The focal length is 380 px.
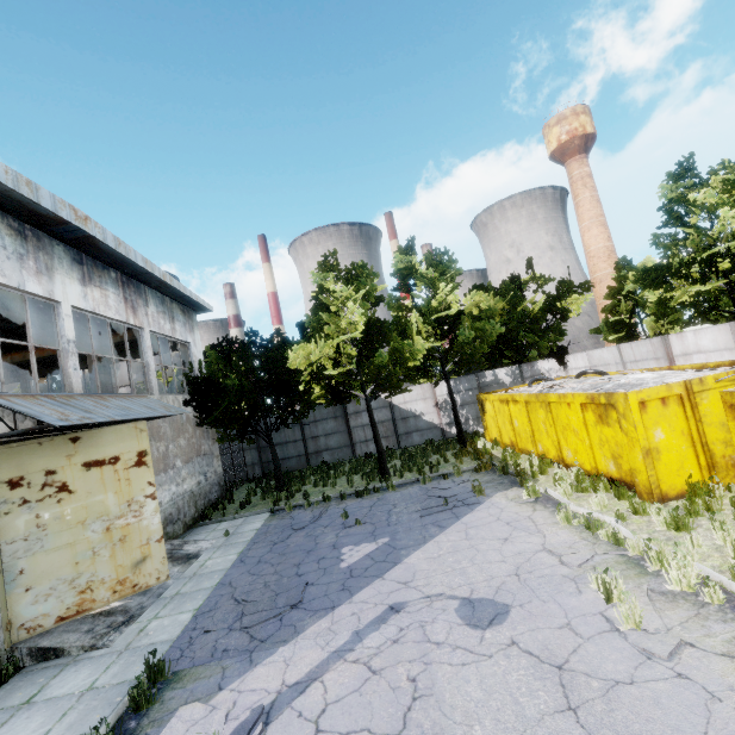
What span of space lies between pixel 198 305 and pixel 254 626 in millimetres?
15953

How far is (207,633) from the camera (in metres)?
7.27

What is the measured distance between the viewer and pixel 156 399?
13.6 meters

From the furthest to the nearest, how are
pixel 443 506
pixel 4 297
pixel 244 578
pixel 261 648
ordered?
pixel 4 297 → pixel 443 506 → pixel 244 578 → pixel 261 648

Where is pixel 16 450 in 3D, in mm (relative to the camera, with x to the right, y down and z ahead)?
(-7347, 1746, 7966)

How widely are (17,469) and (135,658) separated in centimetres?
450

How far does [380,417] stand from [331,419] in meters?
3.10

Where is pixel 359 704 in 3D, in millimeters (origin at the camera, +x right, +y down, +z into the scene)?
(-104, 4267, 4883)

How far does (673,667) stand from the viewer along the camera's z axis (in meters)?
4.50

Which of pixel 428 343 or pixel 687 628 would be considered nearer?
pixel 687 628

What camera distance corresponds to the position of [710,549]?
668cm

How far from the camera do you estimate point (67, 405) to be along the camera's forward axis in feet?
29.7

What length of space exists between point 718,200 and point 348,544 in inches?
799

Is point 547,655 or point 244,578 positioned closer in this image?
point 547,655

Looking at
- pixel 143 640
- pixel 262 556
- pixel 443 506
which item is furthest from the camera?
pixel 443 506

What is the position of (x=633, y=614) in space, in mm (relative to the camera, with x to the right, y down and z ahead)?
(3579, 3321, 5195)

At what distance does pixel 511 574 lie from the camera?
7164mm

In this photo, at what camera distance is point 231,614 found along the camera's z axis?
25.6ft

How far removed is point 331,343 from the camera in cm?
1625

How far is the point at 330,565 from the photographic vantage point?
30.1 ft

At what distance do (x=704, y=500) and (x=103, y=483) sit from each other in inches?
515

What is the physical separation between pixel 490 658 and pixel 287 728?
8.96ft

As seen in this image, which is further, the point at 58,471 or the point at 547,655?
the point at 58,471
